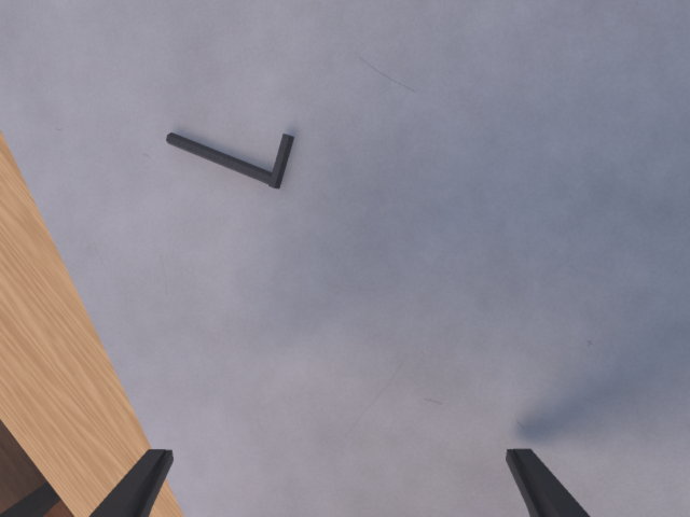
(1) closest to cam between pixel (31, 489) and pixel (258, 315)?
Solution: pixel (258, 315)
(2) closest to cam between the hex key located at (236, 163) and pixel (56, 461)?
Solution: hex key located at (236, 163)
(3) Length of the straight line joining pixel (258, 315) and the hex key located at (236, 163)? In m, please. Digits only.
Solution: 0.055
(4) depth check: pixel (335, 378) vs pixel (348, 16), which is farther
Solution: pixel (335, 378)
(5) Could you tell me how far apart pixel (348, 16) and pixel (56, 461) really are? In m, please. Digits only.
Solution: 0.238
